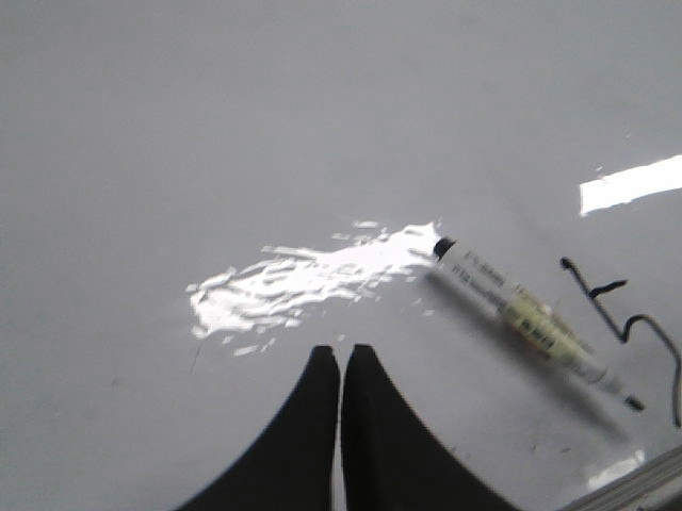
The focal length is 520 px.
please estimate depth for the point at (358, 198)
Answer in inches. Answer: Approximately 12.7 inches.
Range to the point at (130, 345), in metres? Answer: Approximately 0.246 metres.
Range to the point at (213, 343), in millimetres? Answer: Approximately 254 millimetres.
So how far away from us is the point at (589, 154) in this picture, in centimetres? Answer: Approximately 38.3 centimetres.
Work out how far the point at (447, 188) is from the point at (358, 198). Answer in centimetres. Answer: Approximately 6.1 centimetres.
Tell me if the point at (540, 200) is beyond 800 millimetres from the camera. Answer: No.
